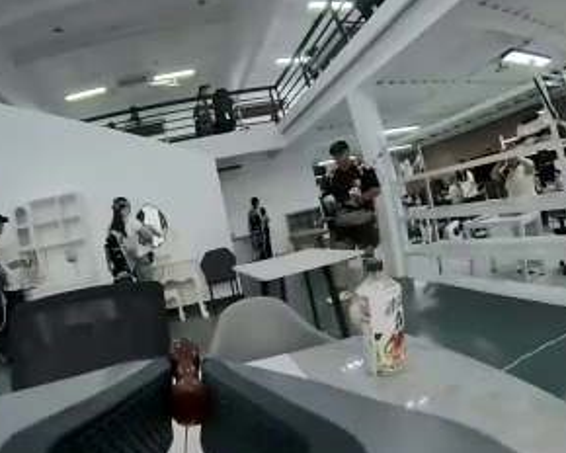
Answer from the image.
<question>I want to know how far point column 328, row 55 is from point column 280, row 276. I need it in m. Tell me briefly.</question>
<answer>Best guess: 3.3 meters.</answer>
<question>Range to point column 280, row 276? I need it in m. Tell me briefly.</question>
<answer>1.6 meters, roughly.</answer>
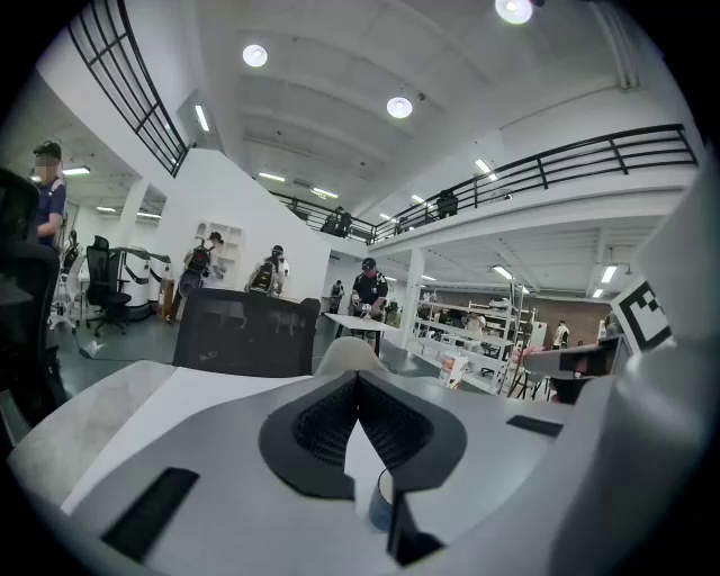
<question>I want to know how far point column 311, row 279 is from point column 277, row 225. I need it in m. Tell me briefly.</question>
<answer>Best guess: 1.2 meters.</answer>
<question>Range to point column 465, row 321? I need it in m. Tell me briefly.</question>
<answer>3.1 meters, roughly.</answer>
